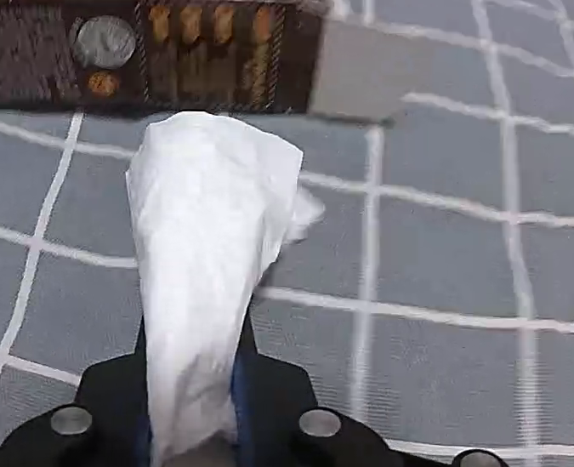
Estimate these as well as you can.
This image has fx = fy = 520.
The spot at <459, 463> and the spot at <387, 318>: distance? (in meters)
Around 0.07 meters.
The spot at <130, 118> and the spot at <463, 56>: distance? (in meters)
Around 0.13 meters.
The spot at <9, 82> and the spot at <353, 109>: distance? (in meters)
Around 0.11 meters.
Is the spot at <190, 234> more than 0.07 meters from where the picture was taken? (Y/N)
Y
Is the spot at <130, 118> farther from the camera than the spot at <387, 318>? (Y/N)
Y
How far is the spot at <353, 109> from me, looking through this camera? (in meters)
The depth is 0.16 meters.
